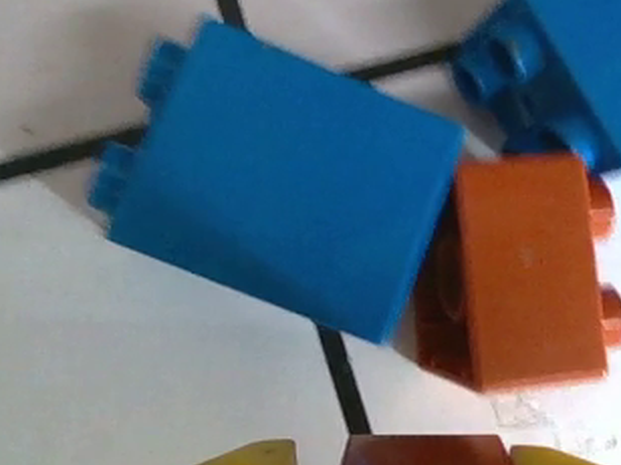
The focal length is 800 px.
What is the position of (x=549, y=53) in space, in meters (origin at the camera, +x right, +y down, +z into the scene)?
(0.035, -0.026, 0.112)

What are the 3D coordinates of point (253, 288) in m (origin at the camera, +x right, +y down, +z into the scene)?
(-0.007, 0.007, 0.103)

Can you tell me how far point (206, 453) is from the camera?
131mm

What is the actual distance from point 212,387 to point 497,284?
0.168 ft

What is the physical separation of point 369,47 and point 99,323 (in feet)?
0.212

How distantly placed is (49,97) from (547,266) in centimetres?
8.3

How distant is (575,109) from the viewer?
0.113 meters

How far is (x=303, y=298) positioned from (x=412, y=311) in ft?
0.118

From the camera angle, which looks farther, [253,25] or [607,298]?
[253,25]

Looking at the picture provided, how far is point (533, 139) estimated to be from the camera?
0.400 ft

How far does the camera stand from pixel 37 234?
0.131 m

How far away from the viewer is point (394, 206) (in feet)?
0.344

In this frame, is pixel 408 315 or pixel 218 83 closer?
pixel 218 83

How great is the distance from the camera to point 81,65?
0.133 m

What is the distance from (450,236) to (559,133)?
0.022 metres

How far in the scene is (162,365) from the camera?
5.17 inches

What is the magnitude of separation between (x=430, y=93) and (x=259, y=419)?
0.063 meters

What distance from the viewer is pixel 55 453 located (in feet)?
0.422

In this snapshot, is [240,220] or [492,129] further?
[492,129]

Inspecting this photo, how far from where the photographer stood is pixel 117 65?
134mm

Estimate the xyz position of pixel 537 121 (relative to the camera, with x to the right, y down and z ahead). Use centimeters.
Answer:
(3.5, -1.7, 12.1)
